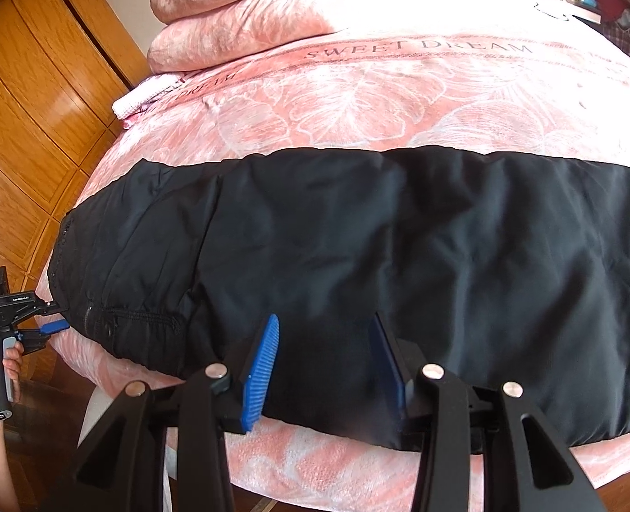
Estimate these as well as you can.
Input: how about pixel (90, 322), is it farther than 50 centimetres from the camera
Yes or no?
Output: No
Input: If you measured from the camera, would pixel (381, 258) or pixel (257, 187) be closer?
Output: Pixel (381, 258)
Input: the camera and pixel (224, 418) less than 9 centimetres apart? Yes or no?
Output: Yes
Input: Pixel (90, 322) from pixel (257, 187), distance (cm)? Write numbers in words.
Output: Twenty-four centimetres
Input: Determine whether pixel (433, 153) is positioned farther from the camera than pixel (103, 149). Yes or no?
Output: No
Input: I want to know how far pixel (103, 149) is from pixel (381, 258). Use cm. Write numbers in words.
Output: Two hundred thirteen centimetres
